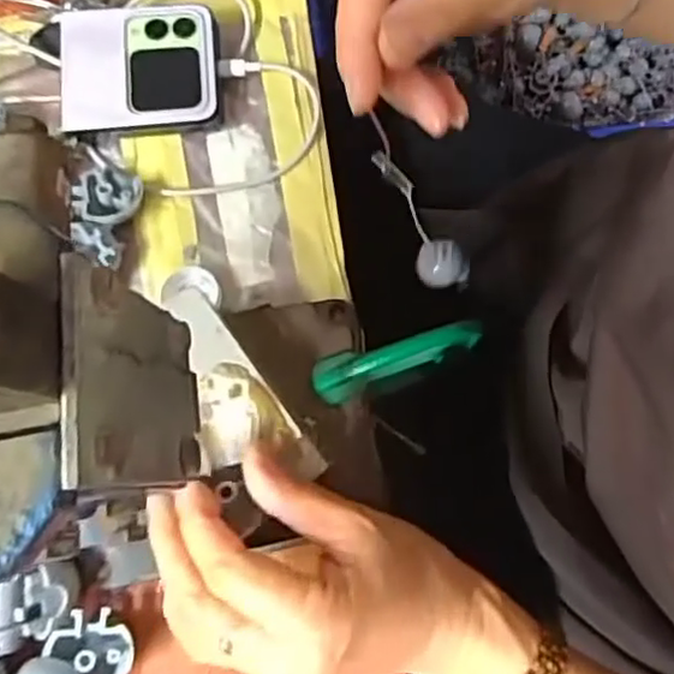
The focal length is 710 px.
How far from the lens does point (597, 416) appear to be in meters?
0.308

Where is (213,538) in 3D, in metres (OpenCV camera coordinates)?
(-0.043, 0.070, 0.295)

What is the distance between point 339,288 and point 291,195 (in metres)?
0.065

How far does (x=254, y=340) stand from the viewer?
0.372 meters

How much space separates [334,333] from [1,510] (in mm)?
221

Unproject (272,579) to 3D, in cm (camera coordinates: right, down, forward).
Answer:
(-2.1, 8.4, 29.0)

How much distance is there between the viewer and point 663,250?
0.851 ft

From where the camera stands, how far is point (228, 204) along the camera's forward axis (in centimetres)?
42.4

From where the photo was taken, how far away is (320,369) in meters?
0.367

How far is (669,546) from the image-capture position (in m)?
0.247

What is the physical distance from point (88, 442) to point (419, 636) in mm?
187

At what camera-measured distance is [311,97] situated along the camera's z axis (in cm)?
43.3

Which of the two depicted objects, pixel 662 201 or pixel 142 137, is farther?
pixel 142 137

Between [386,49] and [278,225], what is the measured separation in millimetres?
207

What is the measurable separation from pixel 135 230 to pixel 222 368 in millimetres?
124

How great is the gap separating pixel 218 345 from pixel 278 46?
0.209 metres

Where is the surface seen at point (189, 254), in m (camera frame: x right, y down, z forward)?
(-0.082, -0.052, 0.421)

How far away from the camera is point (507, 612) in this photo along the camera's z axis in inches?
12.78

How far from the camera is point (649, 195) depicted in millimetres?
275
